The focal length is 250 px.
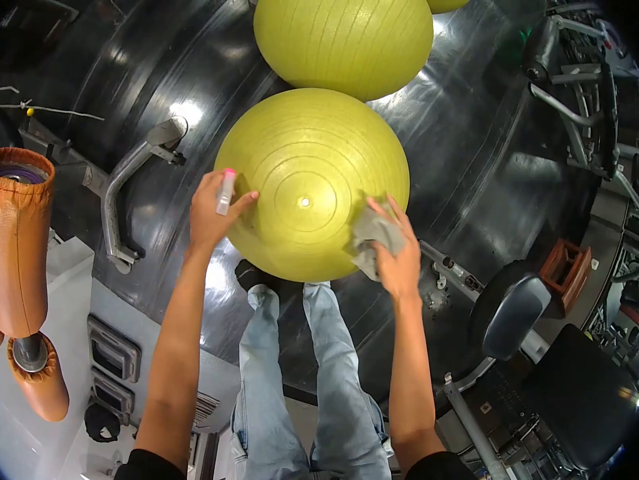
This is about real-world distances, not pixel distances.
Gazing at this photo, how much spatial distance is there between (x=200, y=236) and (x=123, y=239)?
2.615 ft

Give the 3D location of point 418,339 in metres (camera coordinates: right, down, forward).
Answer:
(0.149, 0.147, 0.324)

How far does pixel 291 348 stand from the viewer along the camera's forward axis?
1069 mm

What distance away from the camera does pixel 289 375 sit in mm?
1092

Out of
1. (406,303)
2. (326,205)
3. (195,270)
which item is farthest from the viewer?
(326,205)

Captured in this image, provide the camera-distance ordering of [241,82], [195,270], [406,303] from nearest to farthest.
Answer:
[195,270], [406,303], [241,82]

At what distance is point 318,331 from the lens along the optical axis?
72.0cm

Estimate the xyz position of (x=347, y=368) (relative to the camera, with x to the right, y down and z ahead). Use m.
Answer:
(0.071, 0.310, 0.536)

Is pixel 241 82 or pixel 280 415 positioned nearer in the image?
pixel 280 415

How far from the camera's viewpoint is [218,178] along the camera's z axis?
14.62 inches

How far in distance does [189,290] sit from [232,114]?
688 mm

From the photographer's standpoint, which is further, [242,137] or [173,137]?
[173,137]

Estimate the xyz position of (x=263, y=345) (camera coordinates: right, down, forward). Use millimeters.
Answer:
(-149, 286, 608)

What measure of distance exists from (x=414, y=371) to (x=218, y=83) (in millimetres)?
966

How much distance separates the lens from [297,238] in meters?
0.42

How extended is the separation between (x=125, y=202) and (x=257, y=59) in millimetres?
755

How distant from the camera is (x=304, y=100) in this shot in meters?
0.40

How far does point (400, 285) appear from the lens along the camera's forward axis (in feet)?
1.13

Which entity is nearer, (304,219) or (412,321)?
(412,321)

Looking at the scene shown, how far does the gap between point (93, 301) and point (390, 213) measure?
1428mm

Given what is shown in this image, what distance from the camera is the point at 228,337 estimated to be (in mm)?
988

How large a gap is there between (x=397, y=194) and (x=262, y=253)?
29.0cm

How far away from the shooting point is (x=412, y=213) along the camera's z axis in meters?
0.93
